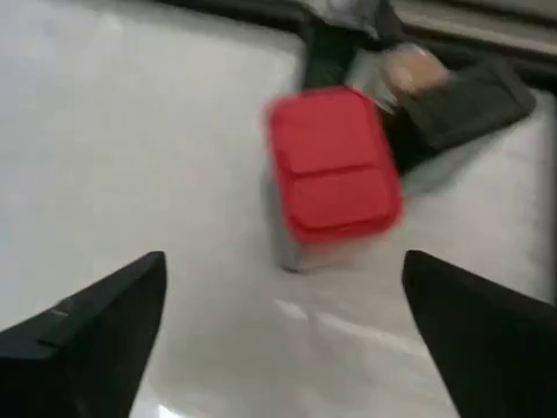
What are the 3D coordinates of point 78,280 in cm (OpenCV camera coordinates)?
(-11.7, 4.1, 21.2)

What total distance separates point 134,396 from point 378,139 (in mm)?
122

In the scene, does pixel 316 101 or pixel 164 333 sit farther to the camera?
pixel 164 333

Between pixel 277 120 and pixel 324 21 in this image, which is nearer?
pixel 277 120

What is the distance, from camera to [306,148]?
0.480 ft

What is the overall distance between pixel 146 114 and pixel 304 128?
144 millimetres

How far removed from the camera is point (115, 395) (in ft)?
0.241

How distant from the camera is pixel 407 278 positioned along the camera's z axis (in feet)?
0.352

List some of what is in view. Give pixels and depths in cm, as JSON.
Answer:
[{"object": "bright red block", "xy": [332, 174], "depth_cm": 14.6}, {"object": "tan-topped jar", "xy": [417, 67], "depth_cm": 19.8}, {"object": "dark grey block", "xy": [465, 106], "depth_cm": 16.5}]

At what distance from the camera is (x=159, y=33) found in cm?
27.0

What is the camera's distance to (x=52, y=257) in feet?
0.705

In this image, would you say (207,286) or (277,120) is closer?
(277,120)

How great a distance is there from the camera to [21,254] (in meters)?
0.214

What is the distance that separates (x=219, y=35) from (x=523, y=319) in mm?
265

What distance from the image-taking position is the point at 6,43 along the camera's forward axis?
0.262 meters

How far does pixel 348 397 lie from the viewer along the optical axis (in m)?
0.199

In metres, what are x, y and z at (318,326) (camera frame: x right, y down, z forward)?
(0.022, 0.065, 0.210)

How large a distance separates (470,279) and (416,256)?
1.8cm
